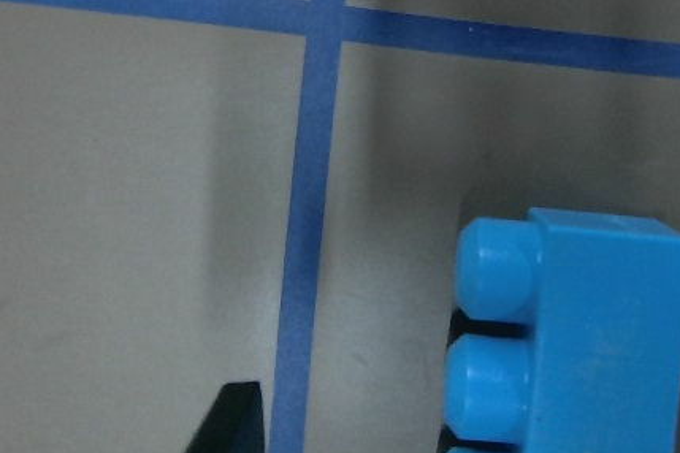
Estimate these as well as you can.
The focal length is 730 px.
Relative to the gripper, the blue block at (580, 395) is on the right.
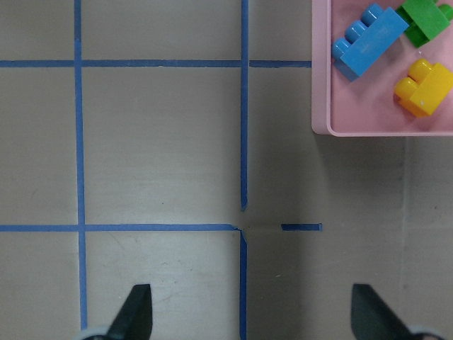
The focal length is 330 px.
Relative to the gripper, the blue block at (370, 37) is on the right.
